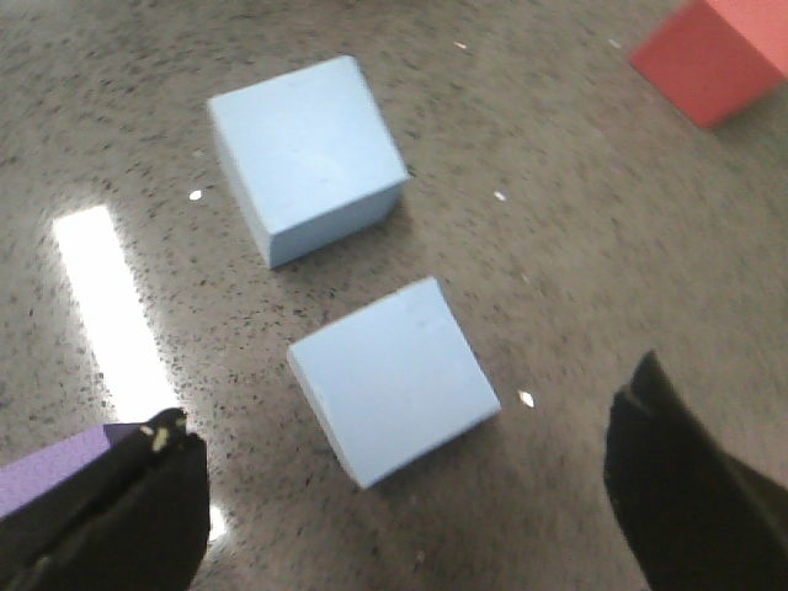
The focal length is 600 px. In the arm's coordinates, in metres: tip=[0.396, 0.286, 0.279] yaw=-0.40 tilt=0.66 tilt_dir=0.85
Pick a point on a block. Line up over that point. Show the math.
Block: at (392, 381)
Going straight down, the gripper lands at: (336, 446)
Offset right in the picture ≈ 0.020 m
Offset up in the picture ≈ 0.022 m
Picture right, in the arm's axes = (cos(yaw), sin(yaw)) = (cos(-0.40), sin(-0.40)) = (0.921, -0.389)
Picture up, in the arm's axes = (-sin(yaw), cos(yaw)) = (0.389, 0.921)
Move = offset right × picture right + offset up × picture up = 0.020 × (0.921, -0.389) + 0.022 × (0.389, 0.921) = (0.027, 0.012) m
New position = tip + move = (0.396, 0.286) + (0.027, 0.012) = (0.423, 0.298) m
Distance to move = √(0.027² + 0.012²) = 0.030 m
Lined up before the move (within 0.02 m)? 0.030 ≥ 0.02, so no
